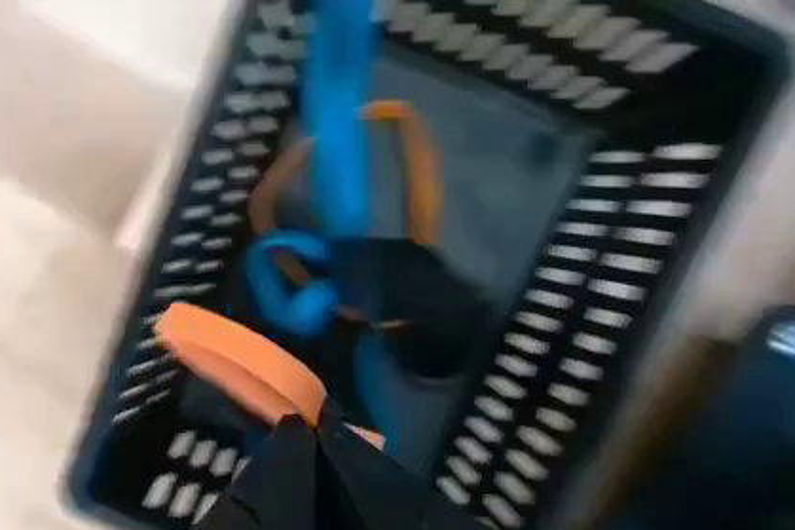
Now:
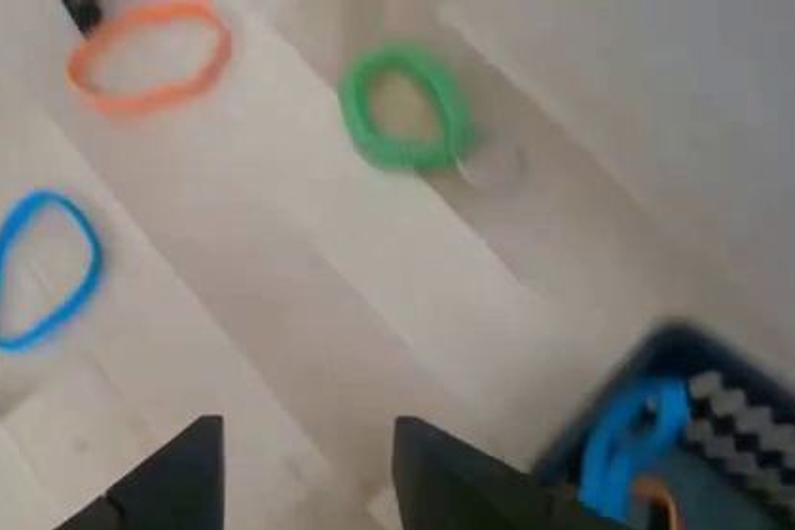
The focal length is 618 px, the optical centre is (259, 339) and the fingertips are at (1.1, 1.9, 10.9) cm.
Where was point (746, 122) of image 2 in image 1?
out of view
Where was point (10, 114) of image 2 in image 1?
out of view
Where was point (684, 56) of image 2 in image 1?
out of view
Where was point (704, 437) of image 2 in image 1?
[415, 20]
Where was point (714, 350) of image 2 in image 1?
out of view
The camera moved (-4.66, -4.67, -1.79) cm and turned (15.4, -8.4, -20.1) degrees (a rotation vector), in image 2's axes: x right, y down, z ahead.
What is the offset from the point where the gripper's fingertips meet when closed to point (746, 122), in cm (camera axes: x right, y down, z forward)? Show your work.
In image 1: out of view, so can't triangulate
Depth by eye ~ 20.7 cm
Right of the camera ~ 16.5 cm
Down from the camera ~ -7.3 cm
From the fingertips = (right, down, depth) - fingertips = (16.5, -7.3, 20.7) - (1.1, 1.9, 10.9) = (15.4, -9.2, 9.8) cm
Between the fingers? no
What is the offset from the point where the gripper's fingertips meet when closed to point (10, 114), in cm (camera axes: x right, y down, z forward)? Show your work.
In image 1: out of view, so can't triangulate
Depth by eye ~ 27.0 cm
Right of the camera = (x - centre x) * depth / focal length = (10 - 259) * 27.0 / 618 = -10.9 cm
Down from the camera = (y - centre y) * depth / focal length = (114 - 339) * 27.0 / 618 = -9.8 cm
From the fingertips = (right, down, depth) - fingertips = (-10.9, -9.8, 27.0) - (1.1, 1.9, 10.9) = (-12.0, -11.7, 16.1) cm
Between the fingers? no
